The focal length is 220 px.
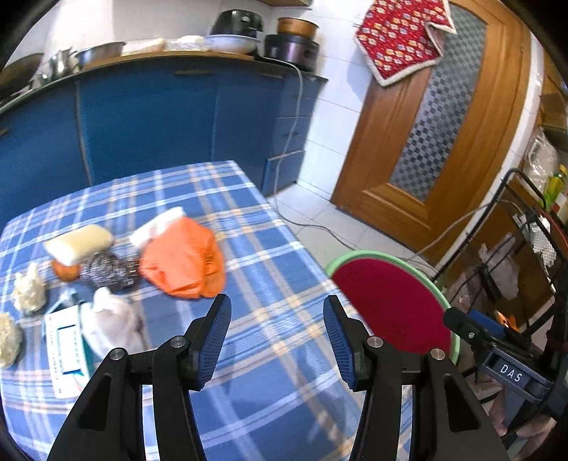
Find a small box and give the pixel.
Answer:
[66,351]

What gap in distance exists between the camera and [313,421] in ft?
0.441

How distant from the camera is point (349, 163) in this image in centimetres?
119.6

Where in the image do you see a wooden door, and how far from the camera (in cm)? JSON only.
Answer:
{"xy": [444, 124], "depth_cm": 77.1}

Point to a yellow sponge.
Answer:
[78,243]

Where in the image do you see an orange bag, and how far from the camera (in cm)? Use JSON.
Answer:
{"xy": [183, 261], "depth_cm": 20.0}

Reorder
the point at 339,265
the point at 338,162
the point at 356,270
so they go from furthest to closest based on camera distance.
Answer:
the point at 338,162 > the point at 356,270 > the point at 339,265

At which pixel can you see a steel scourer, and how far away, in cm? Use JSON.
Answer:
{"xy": [108, 270], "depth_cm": 16.3}

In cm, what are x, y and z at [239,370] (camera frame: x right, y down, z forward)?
(-3.3, 10.7, 16.0)

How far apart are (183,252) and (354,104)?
1282mm

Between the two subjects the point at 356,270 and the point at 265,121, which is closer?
the point at 356,270

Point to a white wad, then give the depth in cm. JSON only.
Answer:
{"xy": [114, 321], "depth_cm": 11.6}

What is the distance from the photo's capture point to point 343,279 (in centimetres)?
33.9

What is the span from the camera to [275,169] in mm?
1224

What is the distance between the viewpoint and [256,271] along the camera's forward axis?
240 mm

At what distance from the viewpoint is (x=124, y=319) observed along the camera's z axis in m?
0.131

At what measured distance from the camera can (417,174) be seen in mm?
1010

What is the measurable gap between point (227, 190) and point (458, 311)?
0.352 m

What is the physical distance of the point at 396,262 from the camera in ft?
1.108

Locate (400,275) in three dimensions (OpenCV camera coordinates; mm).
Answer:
(214, 57, 342)

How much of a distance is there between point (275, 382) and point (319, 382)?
3.9 cm

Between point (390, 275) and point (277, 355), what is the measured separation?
268mm

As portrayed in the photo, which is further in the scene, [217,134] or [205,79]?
[217,134]
